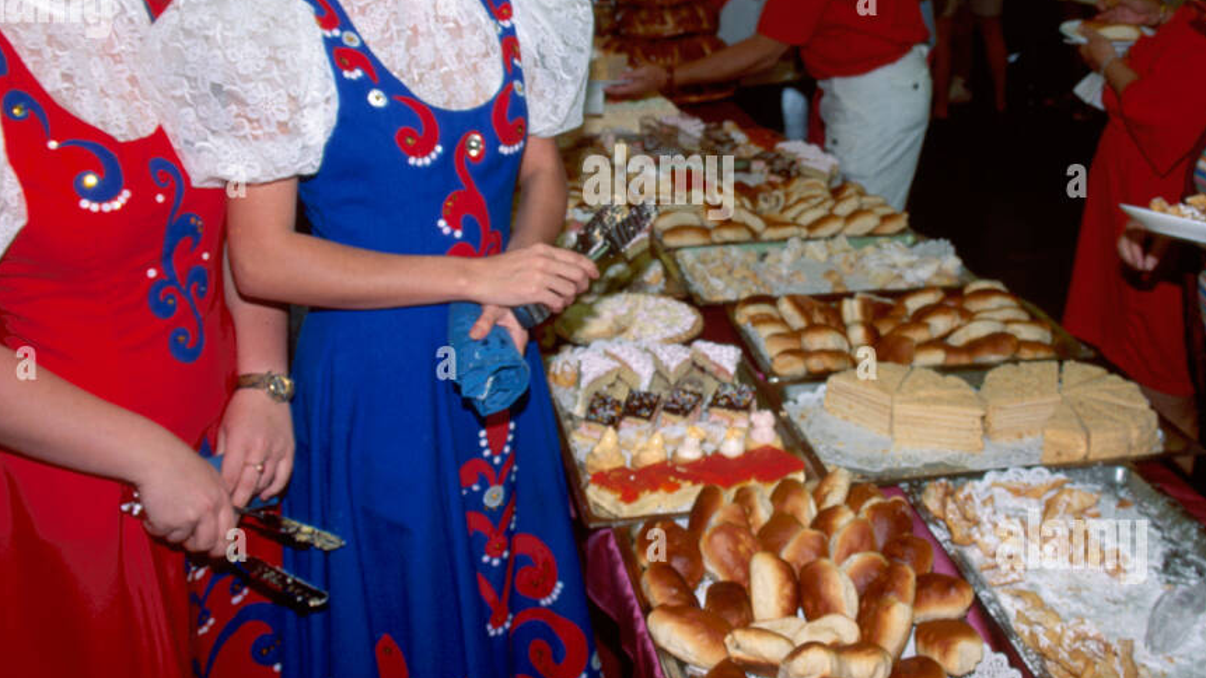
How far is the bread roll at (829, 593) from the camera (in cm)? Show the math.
Opposite edges: (818, 557), (818, 618)
True size ≈ 8.9 cm
Apparent size = 618 - 557 = 61 px
Focal length ≈ 1070 px
Distance = focal length × true size / apparent size = 1070 × 8.9 / 61 = 156.1 cm
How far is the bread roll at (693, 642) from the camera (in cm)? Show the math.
Opposite edges: (648, 613), (728, 655)
True size ≈ 12.8 cm
Apparent size = √((728 - 648)² + (655 - 613)²) = 90 px
Distance = focal length × true size / apparent size = 1070 × 12.8 / 90 = 152.2 cm
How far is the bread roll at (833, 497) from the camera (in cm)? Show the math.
Opposite edges: (834, 468), (825, 533)
True size ≈ 11.2 cm
Apparent size = √((834 - 825)² + (533 - 468)²) = 66 px
Distance = focal length × true size / apparent size = 1070 × 11.2 / 66 = 181.6 cm
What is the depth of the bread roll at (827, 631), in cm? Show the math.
Opposite edges: (794, 635), (860, 634)
True size ≈ 9.3 cm
Apparent size = √((860 - 794)² + (635 - 634)²) = 66 px
Distance = focal length × true size / apparent size = 1070 × 9.3 / 66 = 150.8 cm
